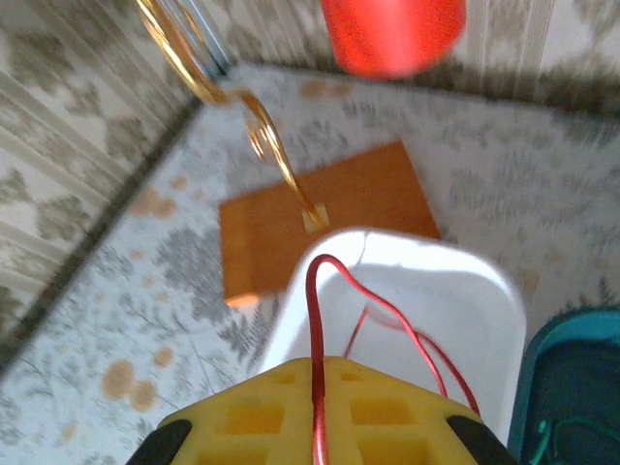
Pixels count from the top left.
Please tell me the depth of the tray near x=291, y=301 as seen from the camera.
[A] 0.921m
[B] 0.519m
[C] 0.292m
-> C
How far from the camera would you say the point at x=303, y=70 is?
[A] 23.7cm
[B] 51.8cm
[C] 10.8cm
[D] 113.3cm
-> B
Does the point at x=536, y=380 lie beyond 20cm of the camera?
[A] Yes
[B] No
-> A
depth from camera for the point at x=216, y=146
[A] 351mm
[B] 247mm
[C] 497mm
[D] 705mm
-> C
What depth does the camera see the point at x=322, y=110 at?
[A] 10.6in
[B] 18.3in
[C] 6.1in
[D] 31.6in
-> B
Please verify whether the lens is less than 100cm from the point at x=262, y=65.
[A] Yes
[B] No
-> A
